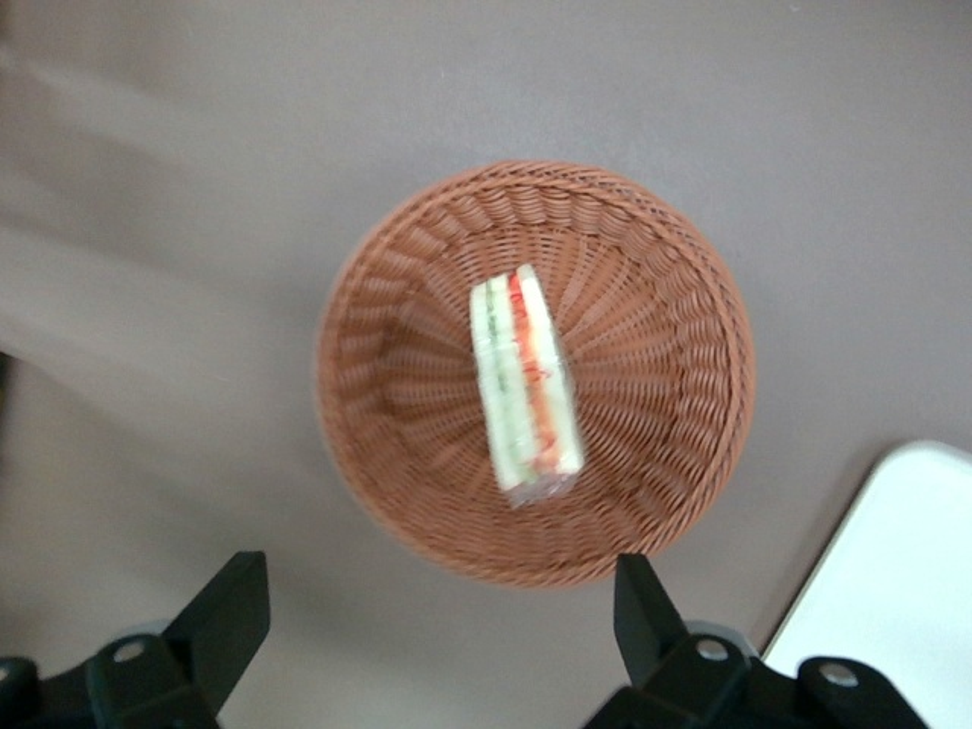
### Could you tell me the side and height adjustment to line the gripper up with the sandwich?
right 34 mm, then up 12 mm

### Is the basket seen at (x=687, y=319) left or right of the gripper, and by how much?
right 148 mm

### Robot, how far up or down in your own frame do you need to shift to line up with the basket?
up 48 mm

### How far ahead of your fingertips is the basket, counting only the way the gripper faces?
247 mm

